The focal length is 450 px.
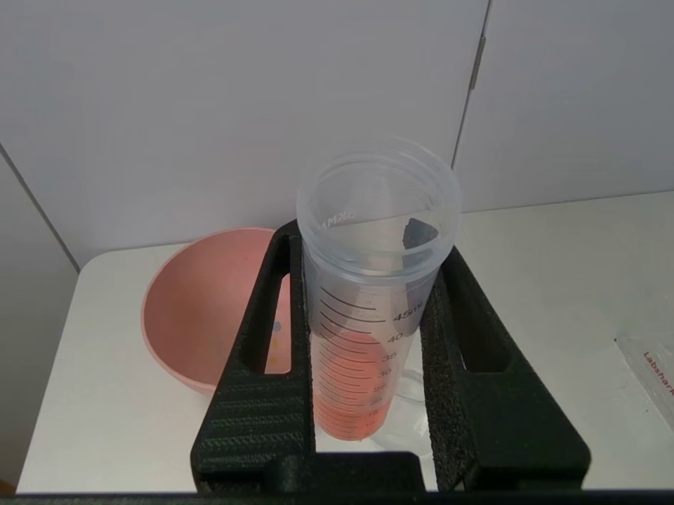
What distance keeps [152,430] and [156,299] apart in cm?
10.6

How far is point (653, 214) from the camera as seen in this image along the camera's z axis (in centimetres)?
51.6

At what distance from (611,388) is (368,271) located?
1.240ft

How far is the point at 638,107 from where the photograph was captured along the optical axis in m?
0.444

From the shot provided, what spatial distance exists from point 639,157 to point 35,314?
0.720 m

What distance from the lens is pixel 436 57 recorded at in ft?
1.227

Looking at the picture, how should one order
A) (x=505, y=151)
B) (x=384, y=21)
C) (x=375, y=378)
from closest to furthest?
1. (x=375, y=378)
2. (x=384, y=21)
3. (x=505, y=151)

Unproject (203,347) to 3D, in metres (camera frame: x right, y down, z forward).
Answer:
(-0.115, 0.082, 0.387)

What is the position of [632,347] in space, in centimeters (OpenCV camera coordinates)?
(25.2, 8.1, 39.2)

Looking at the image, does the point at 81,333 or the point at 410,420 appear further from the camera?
the point at 81,333

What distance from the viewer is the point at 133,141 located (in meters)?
0.383

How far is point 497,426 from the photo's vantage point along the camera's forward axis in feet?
0.226

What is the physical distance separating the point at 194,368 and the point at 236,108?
0.714 feet

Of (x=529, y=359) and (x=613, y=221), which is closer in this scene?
(x=529, y=359)

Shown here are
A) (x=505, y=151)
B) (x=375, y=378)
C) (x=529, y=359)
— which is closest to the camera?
(x=375, y=378)

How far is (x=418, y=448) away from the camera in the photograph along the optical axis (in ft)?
1.125

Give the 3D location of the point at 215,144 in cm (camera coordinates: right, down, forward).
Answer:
(-10.9, -9.6, 39.9)

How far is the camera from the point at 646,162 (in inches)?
19.79

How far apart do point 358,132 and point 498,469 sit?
379 millimetres

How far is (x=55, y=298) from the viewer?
522mm

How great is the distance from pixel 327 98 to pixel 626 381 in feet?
1.137

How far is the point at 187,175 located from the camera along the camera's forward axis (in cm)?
41.9
